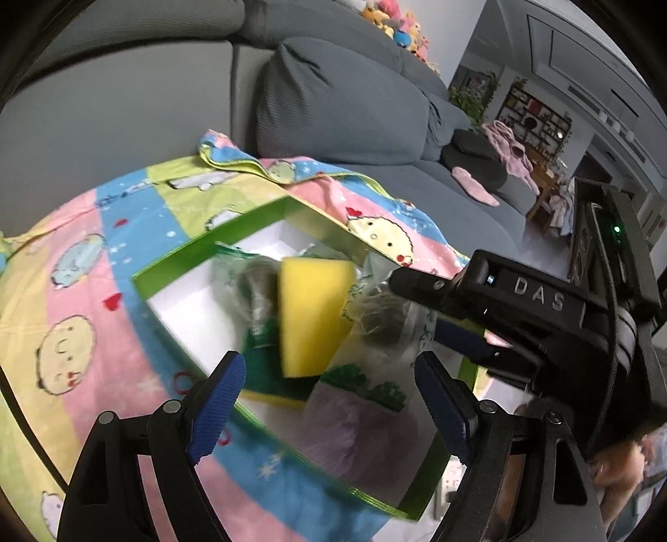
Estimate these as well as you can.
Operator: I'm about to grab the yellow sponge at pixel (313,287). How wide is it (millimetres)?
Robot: 47 millimeters
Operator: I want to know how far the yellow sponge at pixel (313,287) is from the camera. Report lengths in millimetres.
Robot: 190 millimeters
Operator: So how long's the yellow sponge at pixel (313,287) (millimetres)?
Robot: 87 millimeters
